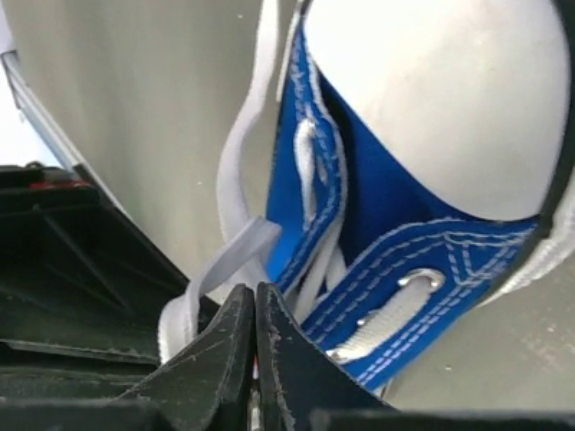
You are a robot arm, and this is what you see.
more distant: the point at (433, 118) or the point at (447, 362) - The point at (447, 362).
shallower of the point at (485, 246) and the point at (20, 28) - The point at (485, 246).
the point at (223, 405) depth (from camera) - 7 cm.
depth of the point at (180, 322) - 14 cm.
depth of the point at (352, 223) - 15 cm.
